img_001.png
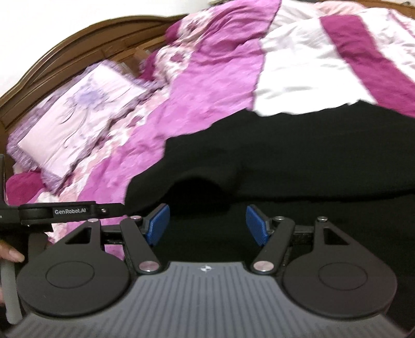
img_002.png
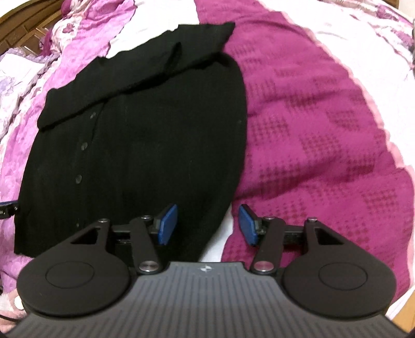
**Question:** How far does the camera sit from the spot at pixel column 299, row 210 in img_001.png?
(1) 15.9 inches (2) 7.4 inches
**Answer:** (2)

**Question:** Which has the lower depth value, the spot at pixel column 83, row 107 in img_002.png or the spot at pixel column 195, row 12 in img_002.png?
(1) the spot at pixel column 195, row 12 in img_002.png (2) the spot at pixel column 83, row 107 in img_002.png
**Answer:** (2)

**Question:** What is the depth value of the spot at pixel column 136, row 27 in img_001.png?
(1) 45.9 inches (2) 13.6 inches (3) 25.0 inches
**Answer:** (1)

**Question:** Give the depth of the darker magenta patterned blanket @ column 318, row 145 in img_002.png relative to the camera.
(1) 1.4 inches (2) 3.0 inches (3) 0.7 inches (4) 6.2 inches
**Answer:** (4)

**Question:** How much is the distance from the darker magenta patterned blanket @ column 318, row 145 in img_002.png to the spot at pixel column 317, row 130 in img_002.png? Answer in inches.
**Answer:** 0.8 inches

